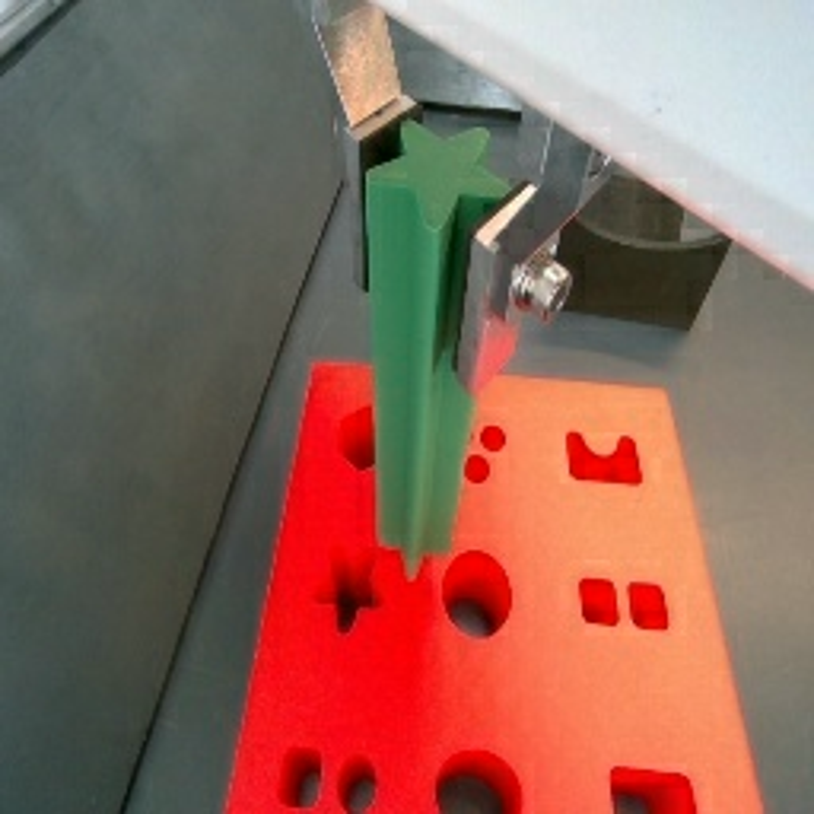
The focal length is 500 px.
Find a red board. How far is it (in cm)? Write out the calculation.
Position in the image: (602, 675)
Edge pixels: (271, 589), (710, 589)
Size in the image = 710 - 271 = 439 px
Actual size ~ 22.7 cm
Distance from the camera = focal length * actual size / size in the image = 500 * 22.7 / 439 = 25.9 cm
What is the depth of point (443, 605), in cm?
25.3
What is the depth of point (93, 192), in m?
0.31
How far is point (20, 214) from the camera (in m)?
0.28
